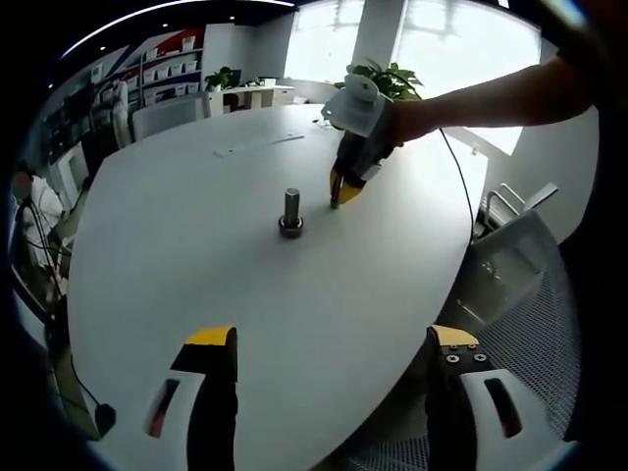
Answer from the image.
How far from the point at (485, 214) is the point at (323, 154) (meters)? 1.300 m
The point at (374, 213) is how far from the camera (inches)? About 14.1 in.
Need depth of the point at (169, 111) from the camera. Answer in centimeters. The point at (169, 111) sits about 71.5 cm away.
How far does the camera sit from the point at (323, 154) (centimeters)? It's roughly 52.5 cm from the lens.
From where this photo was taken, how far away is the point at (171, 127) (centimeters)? Maybe 76.8 cm.
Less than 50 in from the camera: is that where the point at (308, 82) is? no
